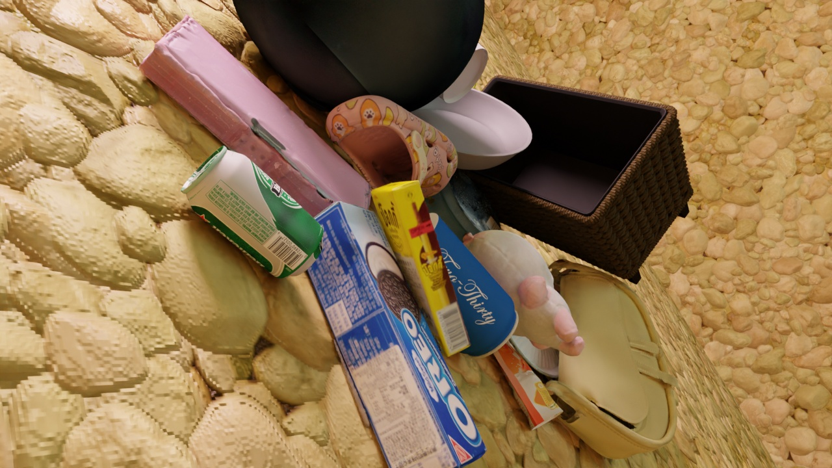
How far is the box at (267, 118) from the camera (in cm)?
53.4
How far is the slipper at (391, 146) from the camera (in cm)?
63.3
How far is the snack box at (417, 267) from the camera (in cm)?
51.2
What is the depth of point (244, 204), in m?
0.406
